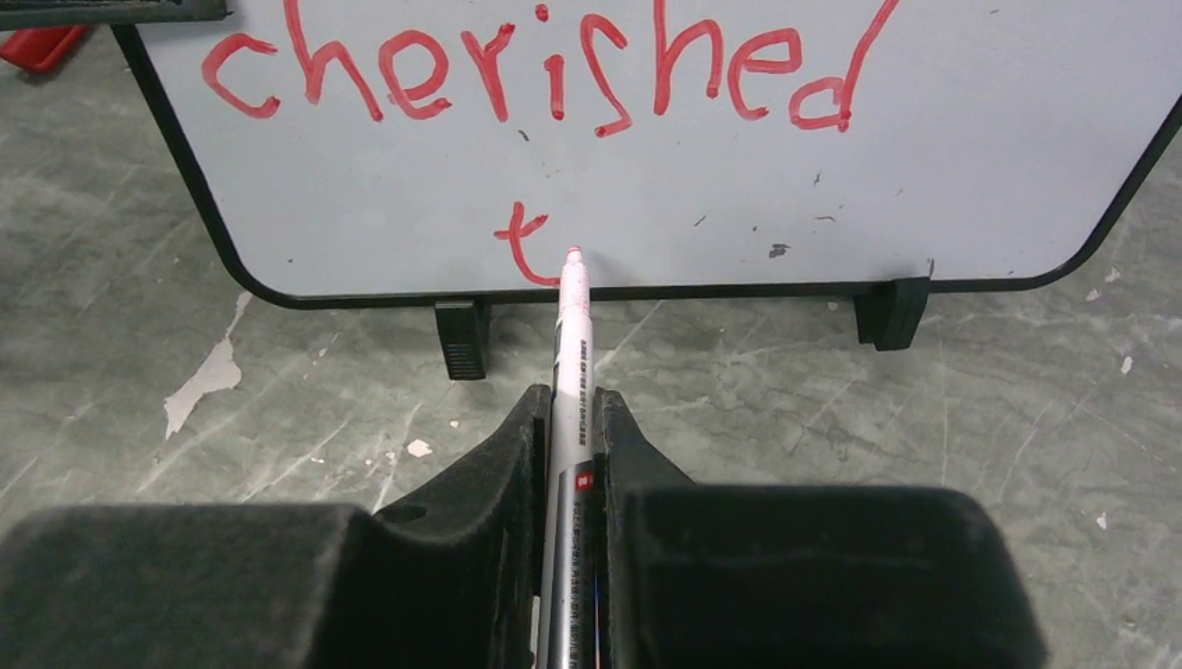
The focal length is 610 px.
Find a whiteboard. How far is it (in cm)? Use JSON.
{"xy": [1007, 96], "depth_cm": 16.1}
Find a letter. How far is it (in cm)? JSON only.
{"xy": [240, 41], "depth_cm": 15.0}
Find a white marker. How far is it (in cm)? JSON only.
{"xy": [568, 574], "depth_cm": 10.6}
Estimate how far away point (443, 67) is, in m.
0.155
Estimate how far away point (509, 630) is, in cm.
9.0
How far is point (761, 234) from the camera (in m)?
0.187
